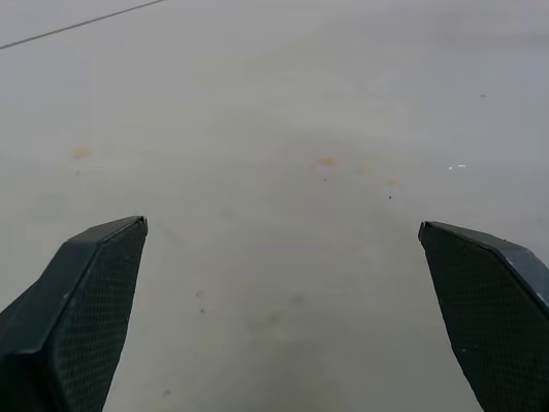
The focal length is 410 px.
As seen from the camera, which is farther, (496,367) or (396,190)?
(396,190)

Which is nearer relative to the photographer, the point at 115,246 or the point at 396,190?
the point at 115,246

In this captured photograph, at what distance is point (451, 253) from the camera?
9.0 centimetres

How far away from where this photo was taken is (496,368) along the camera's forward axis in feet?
0.24

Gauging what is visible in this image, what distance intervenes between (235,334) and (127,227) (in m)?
0.05

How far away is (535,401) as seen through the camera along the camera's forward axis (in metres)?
0.06

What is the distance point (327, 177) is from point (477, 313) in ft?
0.32

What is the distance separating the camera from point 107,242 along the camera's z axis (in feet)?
0.24

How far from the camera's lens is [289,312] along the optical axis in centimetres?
12.0

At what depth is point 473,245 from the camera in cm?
8.2

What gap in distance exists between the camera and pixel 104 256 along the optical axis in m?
0.07

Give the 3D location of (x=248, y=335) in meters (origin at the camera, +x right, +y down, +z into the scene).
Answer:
(-0.007, 0.036, 0.114)

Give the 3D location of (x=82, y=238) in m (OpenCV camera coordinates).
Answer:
(-0.037, 0.006, 0.076)

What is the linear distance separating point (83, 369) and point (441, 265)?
0.08 m

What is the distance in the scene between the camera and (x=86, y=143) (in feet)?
0.59

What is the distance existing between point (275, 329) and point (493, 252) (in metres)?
0.06

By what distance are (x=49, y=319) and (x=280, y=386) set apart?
6.3 centimetres

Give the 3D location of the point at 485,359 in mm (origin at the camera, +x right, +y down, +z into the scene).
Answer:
(39, 28, 76)

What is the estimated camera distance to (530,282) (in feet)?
0.22

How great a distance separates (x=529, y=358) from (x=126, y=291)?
7.5cm
